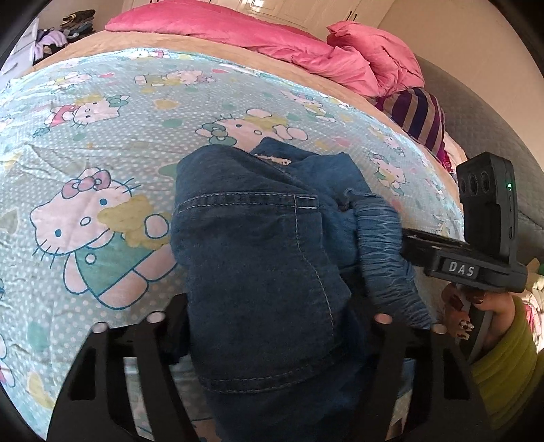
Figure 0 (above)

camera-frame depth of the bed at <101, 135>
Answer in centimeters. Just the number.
14.0
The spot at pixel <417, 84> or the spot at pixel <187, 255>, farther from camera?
spot at pixel <417, 84>
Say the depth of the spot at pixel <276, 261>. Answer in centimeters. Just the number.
9.0
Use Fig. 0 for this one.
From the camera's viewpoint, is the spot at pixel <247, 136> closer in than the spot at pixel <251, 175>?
No
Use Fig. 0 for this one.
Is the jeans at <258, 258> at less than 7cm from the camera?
No
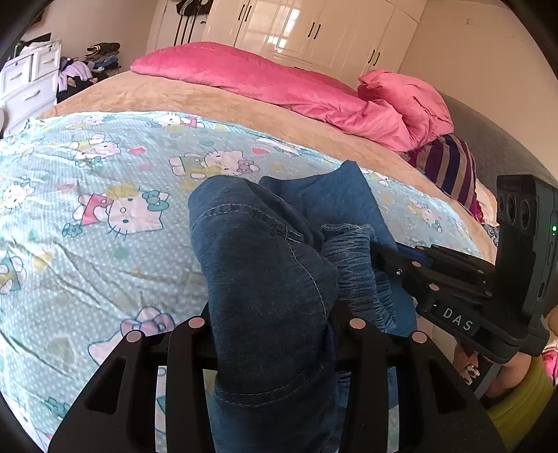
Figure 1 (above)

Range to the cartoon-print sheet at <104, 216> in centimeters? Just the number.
17.7
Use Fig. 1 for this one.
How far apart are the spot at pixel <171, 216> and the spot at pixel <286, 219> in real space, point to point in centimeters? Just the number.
14.4
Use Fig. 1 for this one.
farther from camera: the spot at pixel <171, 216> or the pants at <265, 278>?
spot at pixel <171, 216>
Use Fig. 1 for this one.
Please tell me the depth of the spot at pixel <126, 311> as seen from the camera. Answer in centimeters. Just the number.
13.1
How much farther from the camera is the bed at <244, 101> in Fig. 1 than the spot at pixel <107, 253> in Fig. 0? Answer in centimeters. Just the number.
51.5
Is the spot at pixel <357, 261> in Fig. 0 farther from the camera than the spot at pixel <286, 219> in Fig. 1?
No
